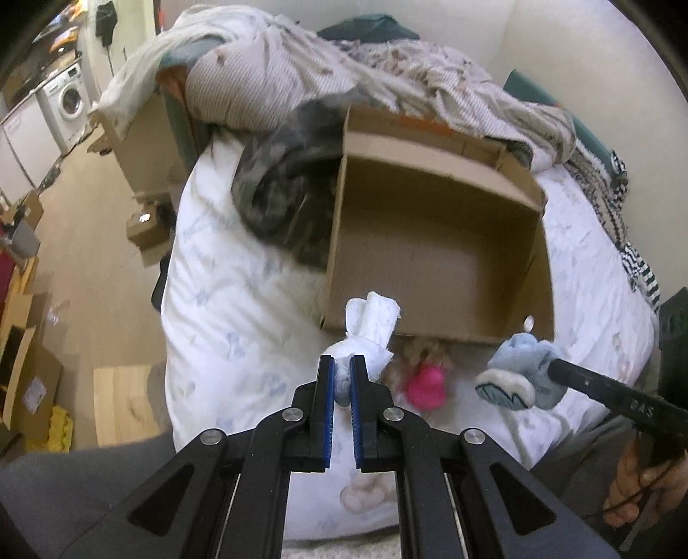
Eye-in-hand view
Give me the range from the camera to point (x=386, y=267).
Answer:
34.5 cm
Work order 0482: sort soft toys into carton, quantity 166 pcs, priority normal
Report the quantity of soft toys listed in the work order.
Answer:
The work order lists a quantity of 166 pcs.
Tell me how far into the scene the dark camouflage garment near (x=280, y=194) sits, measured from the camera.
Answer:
33.4 cm
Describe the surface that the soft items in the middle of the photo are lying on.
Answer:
They are lying on a bed covered with a white sheet that has a faint pale blue pattern.
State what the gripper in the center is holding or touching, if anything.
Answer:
The gripper's jaws are closed around a soft white item that looks like cloth or a plush toy.
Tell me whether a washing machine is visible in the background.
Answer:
Yes, a white front-loading washing machine is visible at the upper left.
